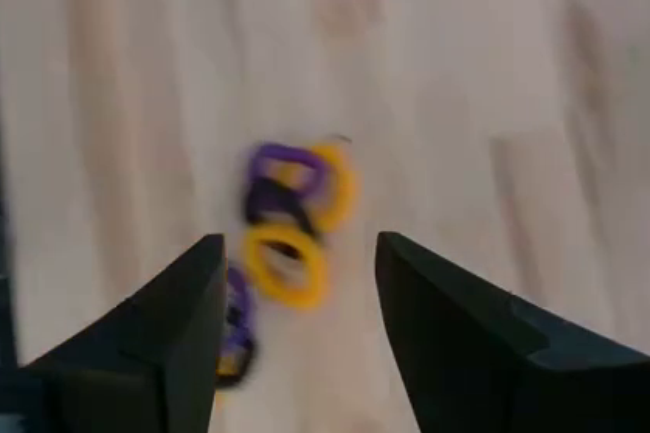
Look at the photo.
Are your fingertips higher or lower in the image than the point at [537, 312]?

In the image, the fingertips appear higher than the point at [537, 312].

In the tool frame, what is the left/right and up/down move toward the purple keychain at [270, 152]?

Move 0.7 centimeters left and 3.8 centimeters down.

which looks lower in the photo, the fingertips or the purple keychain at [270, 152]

The fingertips are lower in the photo.

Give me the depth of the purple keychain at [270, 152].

Looks like 30.1 centimeters.

